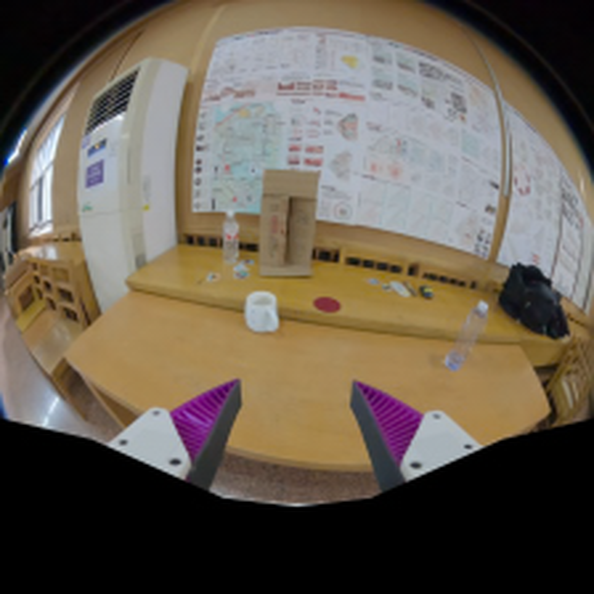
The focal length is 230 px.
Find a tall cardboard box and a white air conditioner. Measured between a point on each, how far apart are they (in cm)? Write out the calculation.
Tall cardboard box: at (290, 200), depth ≈ 87.4 cm
White air conditioner: at (125, 163), depth ≈ 61.7 cm
Difference across the image ≈ 69.4 cm
Depth difference = 87.4 - 61.7 = 25.7 cm
Distance = √(difference across the image² + depth difference²) = √(69.4² + 25.7²) = 74.0 cm
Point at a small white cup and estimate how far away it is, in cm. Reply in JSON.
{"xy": [261, 308], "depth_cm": 62.1}
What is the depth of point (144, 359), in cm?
51.7
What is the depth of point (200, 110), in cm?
81.2
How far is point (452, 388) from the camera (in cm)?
51.6
